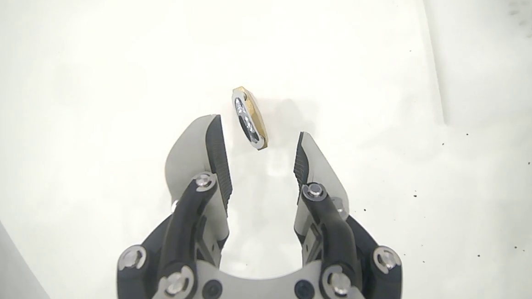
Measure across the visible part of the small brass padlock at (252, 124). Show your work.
Actual size ≈ 4.1 cm
Endpoints: (238, 87), (262, 149)
Apparent size = √((262 − 238)² + (149 − 87)²) = 66 px
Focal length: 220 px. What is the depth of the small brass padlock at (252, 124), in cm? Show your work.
Distance = focal length × actual size ÷ apparent size = 220 × 4.1 ÷ 66 = 13.7 cm
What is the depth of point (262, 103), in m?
0.181
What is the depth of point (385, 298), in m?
0.066
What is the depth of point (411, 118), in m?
0.177
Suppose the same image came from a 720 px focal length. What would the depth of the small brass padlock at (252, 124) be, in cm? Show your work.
Distance = focal length × actual size ÷ apparent size = 720 × 4.1 ÷ 66 = 44.7 cm
